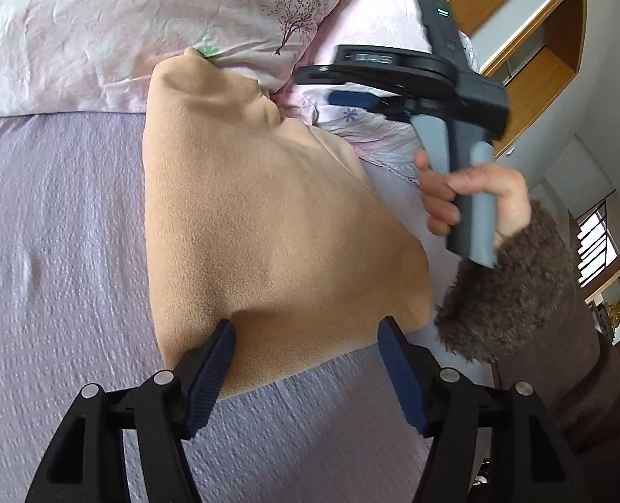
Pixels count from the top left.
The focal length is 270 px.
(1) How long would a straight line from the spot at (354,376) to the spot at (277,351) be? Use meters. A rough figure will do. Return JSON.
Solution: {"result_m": 0.08}
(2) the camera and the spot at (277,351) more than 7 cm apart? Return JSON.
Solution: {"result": true}
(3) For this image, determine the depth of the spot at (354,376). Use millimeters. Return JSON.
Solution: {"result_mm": 185}
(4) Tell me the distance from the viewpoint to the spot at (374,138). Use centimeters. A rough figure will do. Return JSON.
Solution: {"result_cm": 44}
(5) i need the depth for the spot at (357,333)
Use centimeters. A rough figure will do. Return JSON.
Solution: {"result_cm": 17}
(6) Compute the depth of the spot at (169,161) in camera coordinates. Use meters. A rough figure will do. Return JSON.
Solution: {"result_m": 0.13}
